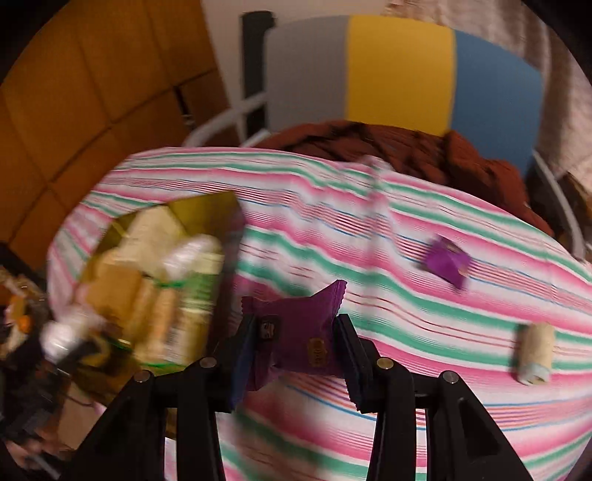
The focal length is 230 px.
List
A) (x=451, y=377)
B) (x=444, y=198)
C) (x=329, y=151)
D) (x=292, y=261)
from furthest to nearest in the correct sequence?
(x=329, y=151)
(x=444, y=198)
(x=292, y=261)
(x=451, y=377)

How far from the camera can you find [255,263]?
263 mm

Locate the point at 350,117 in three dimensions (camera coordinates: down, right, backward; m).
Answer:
(-0.533, 0.212, -0.722)

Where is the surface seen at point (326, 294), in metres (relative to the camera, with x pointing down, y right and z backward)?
(0.019, 0.017, -0.123)

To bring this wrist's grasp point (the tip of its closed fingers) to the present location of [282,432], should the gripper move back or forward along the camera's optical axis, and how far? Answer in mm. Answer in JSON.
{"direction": "forward", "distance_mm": 25}

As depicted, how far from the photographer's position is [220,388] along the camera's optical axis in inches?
2.68

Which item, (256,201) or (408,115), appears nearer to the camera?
(256,201)

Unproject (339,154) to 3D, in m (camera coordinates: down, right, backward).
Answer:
(-0.260, 0.112, -0.521)

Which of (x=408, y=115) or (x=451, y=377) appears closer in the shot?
(x=451, y=377)

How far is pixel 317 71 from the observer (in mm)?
638

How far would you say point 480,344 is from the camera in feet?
0.565

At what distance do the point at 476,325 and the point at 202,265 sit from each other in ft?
1.025

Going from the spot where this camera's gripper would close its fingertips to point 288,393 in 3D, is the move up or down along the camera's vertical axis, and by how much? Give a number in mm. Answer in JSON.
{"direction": "down", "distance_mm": 82}

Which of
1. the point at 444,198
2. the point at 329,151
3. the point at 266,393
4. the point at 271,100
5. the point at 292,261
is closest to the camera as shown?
the point at 266,393

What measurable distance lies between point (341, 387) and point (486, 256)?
25.2 cm

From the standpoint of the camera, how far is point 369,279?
224 millimetres

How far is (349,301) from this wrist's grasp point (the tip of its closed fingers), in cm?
10.6

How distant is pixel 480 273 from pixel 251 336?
0.280 m

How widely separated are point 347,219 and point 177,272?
0.221 meters

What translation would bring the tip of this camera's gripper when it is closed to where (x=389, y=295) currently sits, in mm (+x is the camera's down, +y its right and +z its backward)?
(-1, 90, -76)

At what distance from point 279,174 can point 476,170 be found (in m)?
0.391

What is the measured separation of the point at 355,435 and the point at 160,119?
1309mm

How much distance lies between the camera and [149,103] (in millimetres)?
732

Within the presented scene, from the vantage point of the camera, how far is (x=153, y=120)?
0.803 meters

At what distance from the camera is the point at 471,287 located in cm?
21.1

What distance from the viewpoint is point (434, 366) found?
0.564 feet

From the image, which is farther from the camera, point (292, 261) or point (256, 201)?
point (256, 201)
